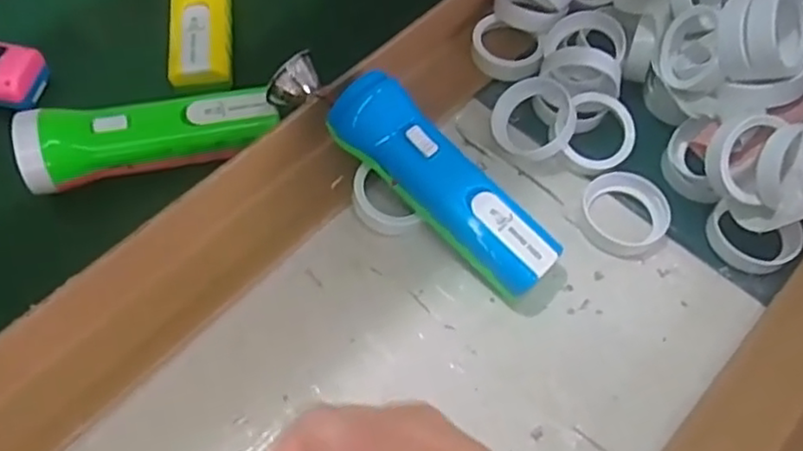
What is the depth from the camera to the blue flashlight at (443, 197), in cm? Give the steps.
Edge pixels: (344, 89), (538, 281)
True size across the line of sight ≈ 16.6 cm
Size in pixels = √((538 − 344)² + (281 − 89)²) = 273 px
Focal length ≈ 680 px
Depth = focal length × true size / size in pixels = 680 × 16.6 / 273 = 41.3 cm
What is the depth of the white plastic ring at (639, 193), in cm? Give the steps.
Edge pixels: (582, 206), (670, 207)
True size across the line of sight ≈ 5.6 cm
Size in pixels = √((670 − 582)² + (207 − 206)²) = 88 px
Depth = focal length × true size / size in pixels = 680 × 5.6 / 88 = 43.3 cm
